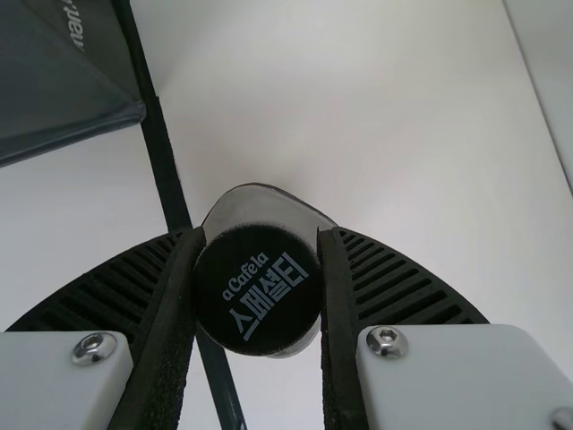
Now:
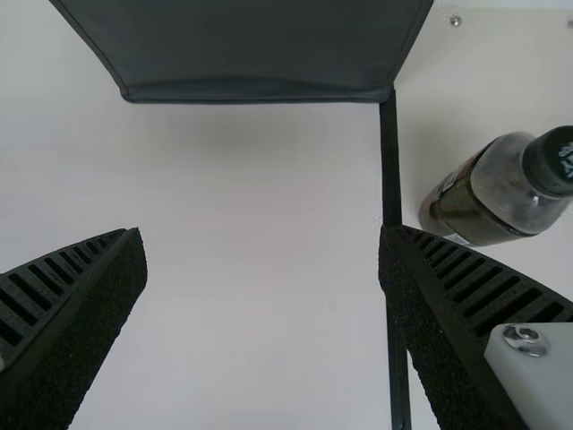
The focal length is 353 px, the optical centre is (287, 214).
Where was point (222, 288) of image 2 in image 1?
out of view
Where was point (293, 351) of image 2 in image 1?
out of view
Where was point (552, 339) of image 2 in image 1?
on the gripper
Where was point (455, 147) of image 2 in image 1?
[253, 153]
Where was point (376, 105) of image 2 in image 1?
[137, 125]
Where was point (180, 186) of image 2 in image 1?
out of view
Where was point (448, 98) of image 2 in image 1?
[230, 86]
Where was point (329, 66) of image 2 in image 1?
[5, 115]
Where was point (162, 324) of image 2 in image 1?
out of view
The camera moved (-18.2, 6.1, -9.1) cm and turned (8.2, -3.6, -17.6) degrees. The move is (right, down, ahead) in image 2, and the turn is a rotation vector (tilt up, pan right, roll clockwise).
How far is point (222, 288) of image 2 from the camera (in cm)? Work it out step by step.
Same point in image 1: out of view, so can't triangulate
Estimated depth ≈ 34.3 cm
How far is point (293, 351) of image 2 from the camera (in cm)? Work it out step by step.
Same point in image 1: out of view, so can't triangulate
Estimated depth ≈ 33.0 cm
